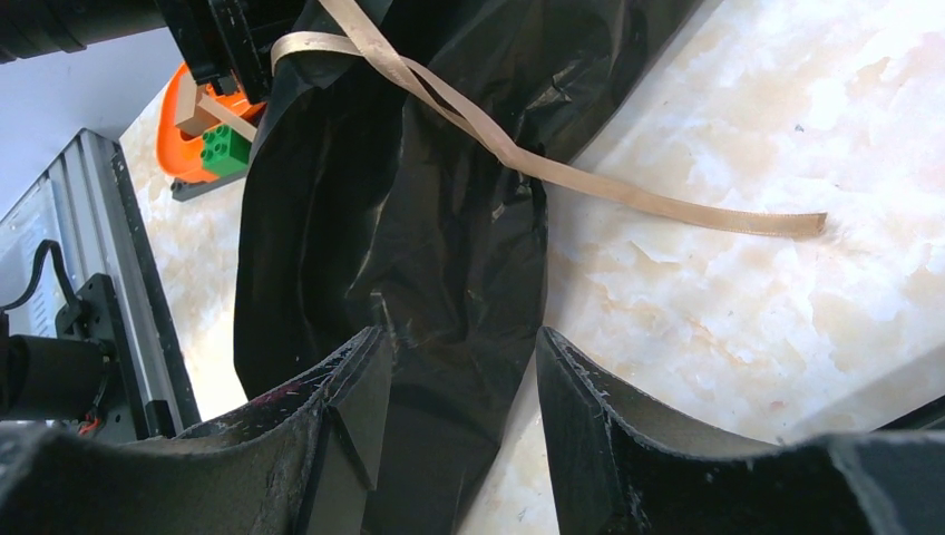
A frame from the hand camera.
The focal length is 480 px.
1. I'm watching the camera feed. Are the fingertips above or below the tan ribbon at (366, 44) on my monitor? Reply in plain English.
In the frame, the fingertips are below the tan ribbon at (366, 44).
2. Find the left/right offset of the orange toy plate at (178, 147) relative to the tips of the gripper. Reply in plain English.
That's 9.5 in to the left.
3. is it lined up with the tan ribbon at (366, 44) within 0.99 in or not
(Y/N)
N.
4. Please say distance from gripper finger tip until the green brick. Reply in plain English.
Close to 12.2 in.
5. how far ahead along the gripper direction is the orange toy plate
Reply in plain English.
10.2 in.
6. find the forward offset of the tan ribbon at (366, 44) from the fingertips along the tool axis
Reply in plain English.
About 3.8 in along the axis.
